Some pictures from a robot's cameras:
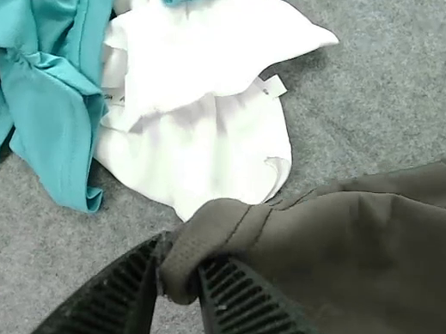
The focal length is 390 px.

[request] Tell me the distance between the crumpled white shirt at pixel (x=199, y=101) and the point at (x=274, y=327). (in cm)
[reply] 18.0
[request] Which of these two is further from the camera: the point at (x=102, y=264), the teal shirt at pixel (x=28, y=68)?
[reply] point at (x=102, y=264)
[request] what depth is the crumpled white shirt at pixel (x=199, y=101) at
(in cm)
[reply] 24.7
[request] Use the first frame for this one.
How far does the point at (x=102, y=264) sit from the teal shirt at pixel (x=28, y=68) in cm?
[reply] 13.9
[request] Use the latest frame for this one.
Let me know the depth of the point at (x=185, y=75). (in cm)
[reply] 23.9
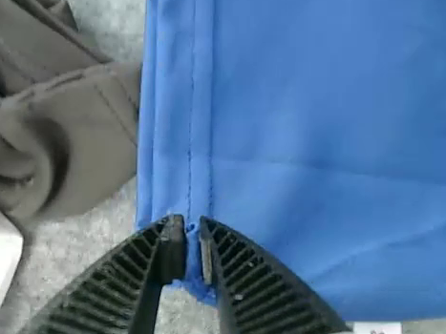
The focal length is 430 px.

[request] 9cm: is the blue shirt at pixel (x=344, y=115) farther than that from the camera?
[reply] Yes
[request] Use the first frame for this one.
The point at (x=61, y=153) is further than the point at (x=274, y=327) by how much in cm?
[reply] 16.1
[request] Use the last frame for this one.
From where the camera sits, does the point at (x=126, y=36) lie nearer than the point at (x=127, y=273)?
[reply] No
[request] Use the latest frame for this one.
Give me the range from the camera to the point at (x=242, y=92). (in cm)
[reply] 15.1
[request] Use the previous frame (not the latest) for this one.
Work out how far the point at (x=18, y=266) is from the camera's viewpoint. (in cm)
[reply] 27.1
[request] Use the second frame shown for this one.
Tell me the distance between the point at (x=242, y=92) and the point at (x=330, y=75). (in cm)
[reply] 3.0
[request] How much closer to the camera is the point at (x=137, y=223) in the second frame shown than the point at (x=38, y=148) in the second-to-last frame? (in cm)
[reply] 9.1
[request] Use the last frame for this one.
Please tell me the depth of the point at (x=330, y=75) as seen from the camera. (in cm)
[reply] 15.0
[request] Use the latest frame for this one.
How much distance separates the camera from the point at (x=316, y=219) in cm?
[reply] 15.5
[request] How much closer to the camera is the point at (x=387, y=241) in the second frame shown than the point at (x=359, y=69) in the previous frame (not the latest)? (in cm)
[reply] 13.1
